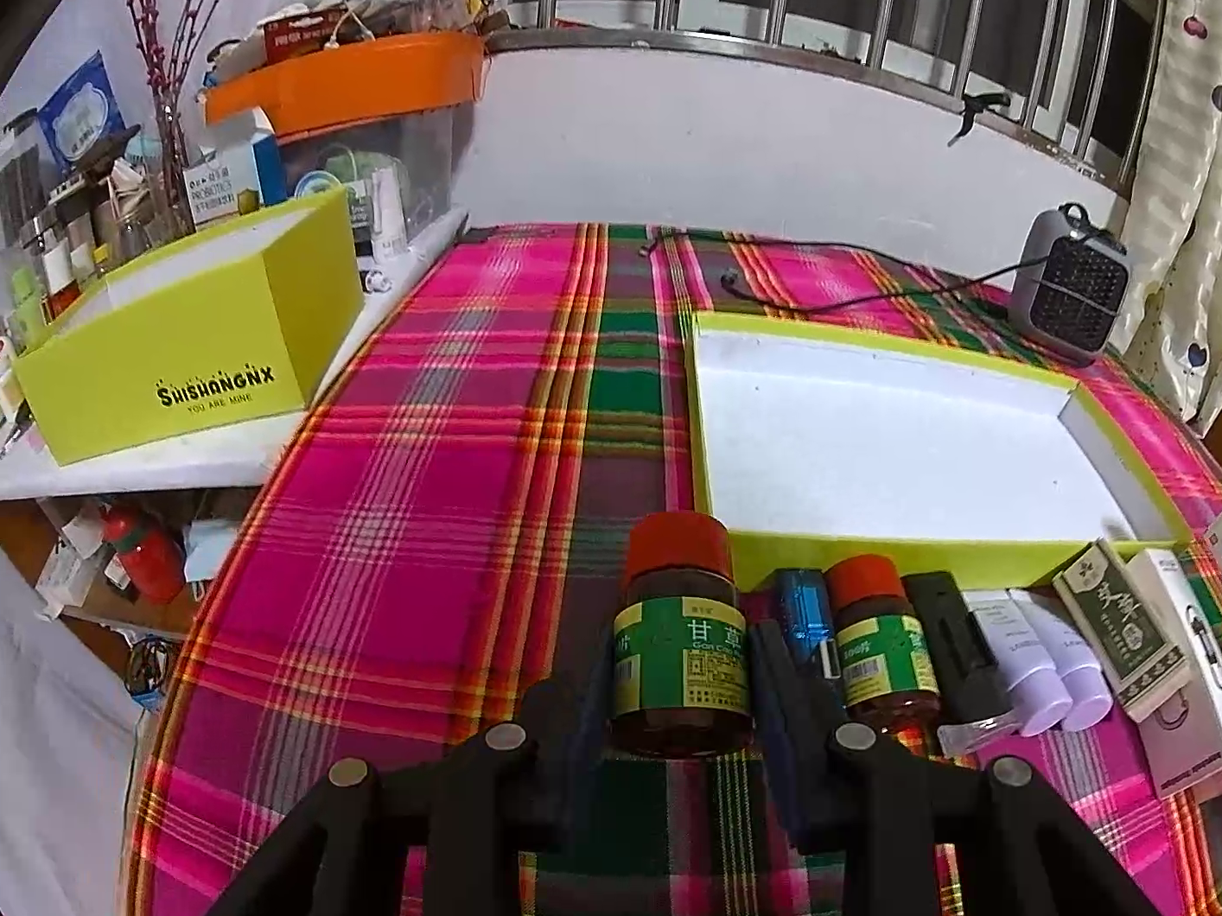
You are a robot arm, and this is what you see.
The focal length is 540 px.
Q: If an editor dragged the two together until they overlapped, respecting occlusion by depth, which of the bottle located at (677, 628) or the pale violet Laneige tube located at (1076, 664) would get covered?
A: the pale violet Laneige tube
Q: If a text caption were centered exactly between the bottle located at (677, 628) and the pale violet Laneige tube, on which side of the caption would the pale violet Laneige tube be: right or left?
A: right
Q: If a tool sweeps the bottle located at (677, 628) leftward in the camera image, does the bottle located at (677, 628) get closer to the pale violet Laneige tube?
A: no
